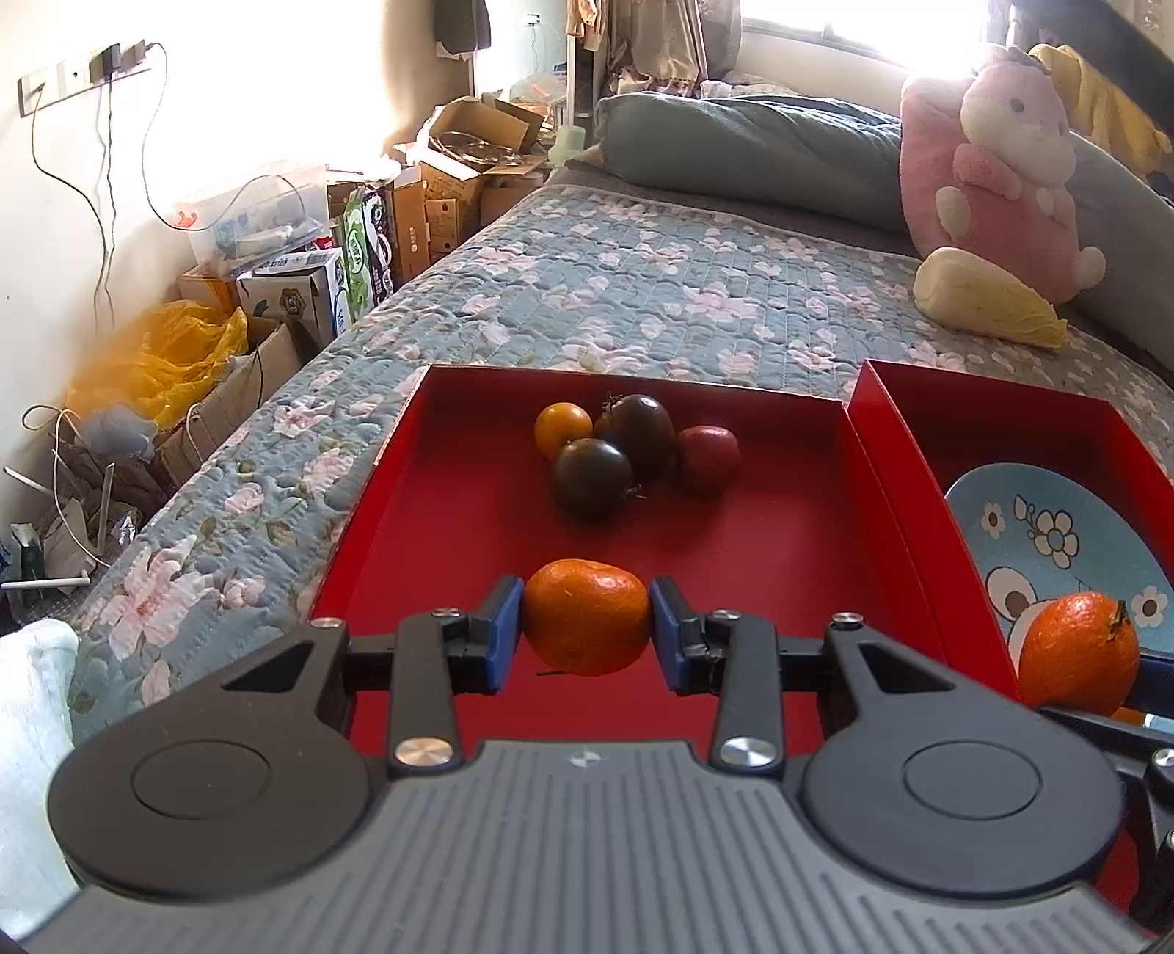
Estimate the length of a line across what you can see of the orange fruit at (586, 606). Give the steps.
True size: about 3.0 cm
Edges: (586, 560), (586, 675)
Size in pixels = 675 - 560 = 115 px
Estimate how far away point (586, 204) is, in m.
0.623
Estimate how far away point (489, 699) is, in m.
0.184
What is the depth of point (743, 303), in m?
0.443
